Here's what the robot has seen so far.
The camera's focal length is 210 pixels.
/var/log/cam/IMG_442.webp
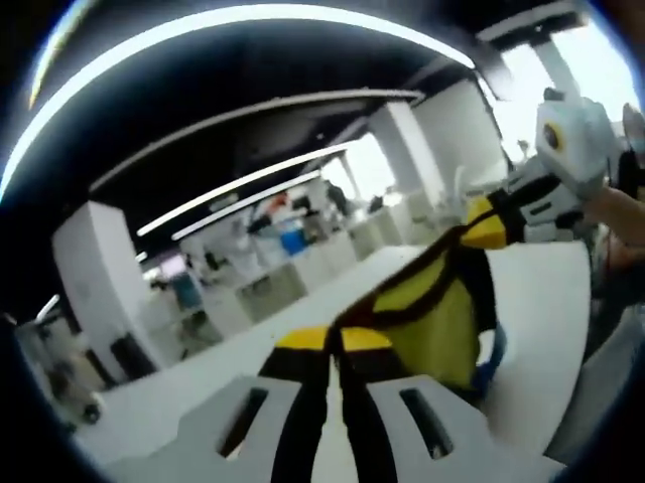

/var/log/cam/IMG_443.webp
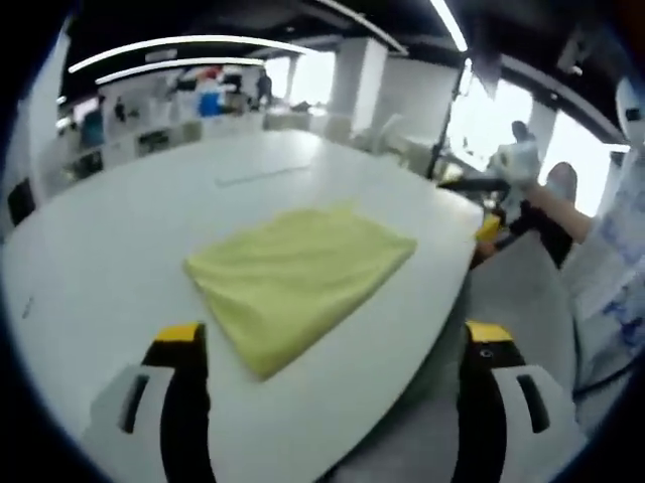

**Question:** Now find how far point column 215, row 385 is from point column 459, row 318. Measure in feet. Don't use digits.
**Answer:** One foot.

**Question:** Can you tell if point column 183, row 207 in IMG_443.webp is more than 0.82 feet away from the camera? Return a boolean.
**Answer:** True

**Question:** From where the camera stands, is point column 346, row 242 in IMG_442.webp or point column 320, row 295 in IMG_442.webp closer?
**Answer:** Point column 320, row 295 in IMG_442.webp.

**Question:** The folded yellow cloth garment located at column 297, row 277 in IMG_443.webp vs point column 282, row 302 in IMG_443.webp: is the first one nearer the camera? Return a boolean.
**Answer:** False

